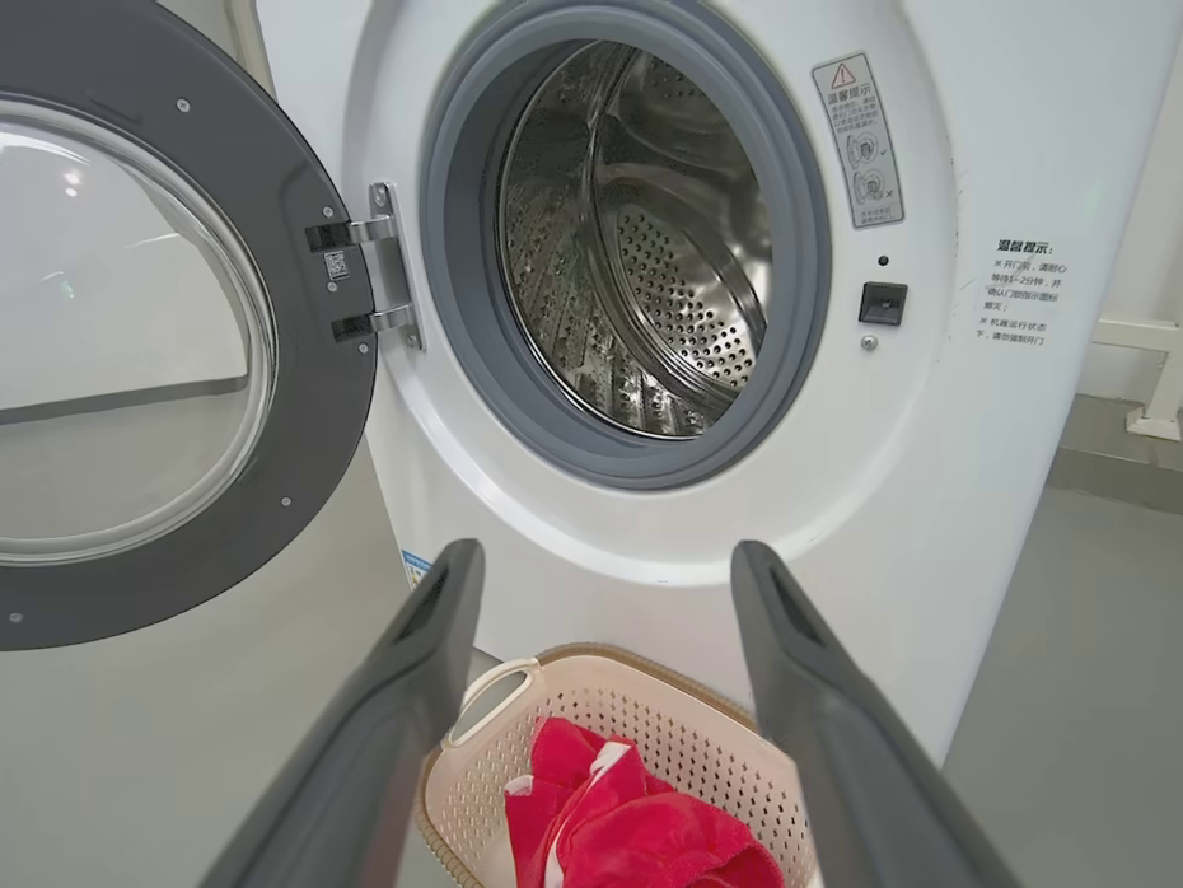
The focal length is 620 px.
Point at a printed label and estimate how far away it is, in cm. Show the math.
Pixel: (856, 116)
Edge pixels: (839, 60), (883, 224)
Size in the image = √((883 - 839)² + (224 - 60)²) = 170 px
Physical size ≈ 8.4 cm
Distance from the camera = focal length · physical size / size in the image = 620 · 8.4 / 170 = 30.6 cm
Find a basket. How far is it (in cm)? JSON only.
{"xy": [595, 685], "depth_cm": 61.9}
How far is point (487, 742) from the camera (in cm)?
56.5
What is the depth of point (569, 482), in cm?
57.6
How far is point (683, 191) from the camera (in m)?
0.766
